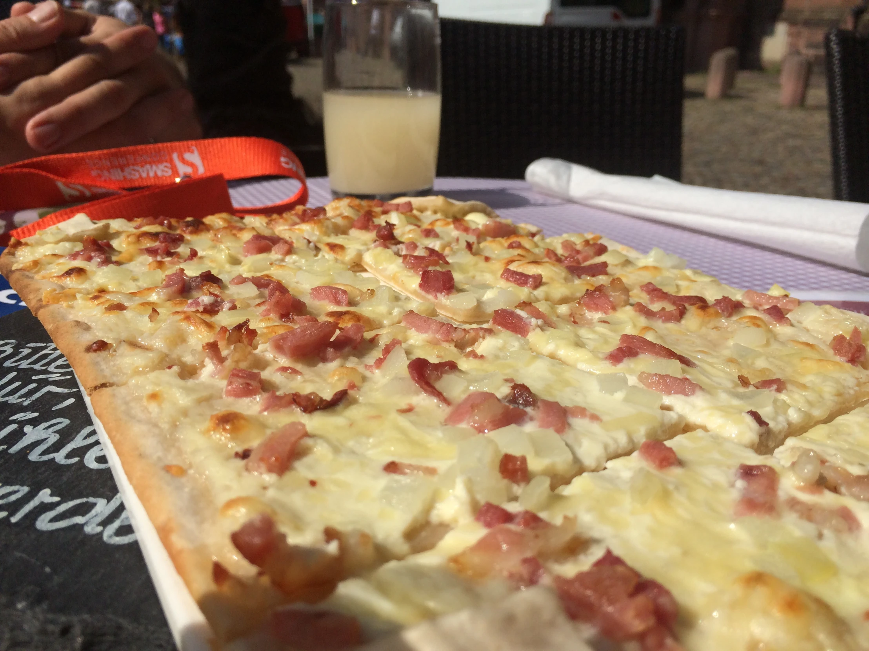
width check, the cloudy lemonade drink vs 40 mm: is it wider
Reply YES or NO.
YES
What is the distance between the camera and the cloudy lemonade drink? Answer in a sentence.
Looking through the camera, the cloudy lemonade drink is about 581 mm away.
